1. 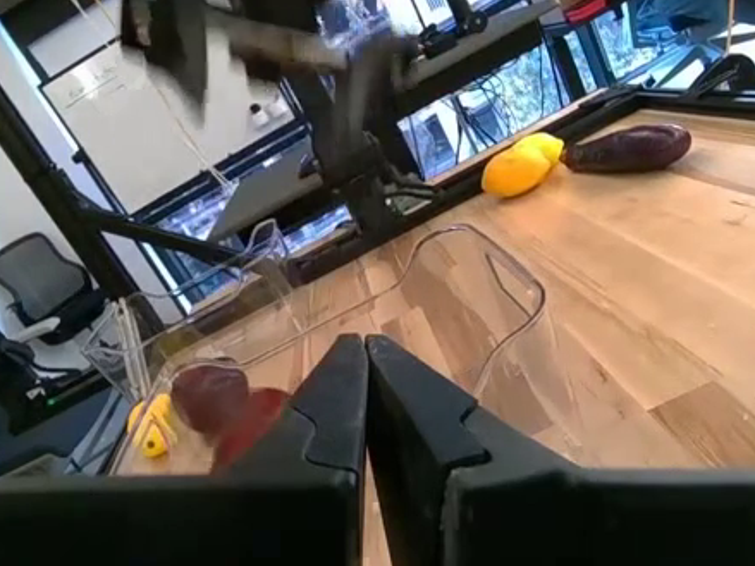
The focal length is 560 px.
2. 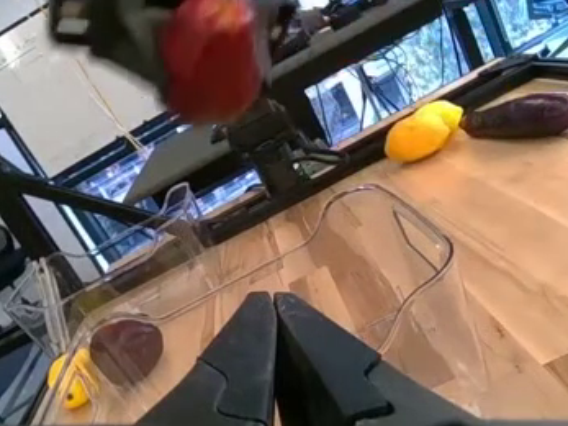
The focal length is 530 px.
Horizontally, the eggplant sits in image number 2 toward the right.
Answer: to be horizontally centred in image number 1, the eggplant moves left.
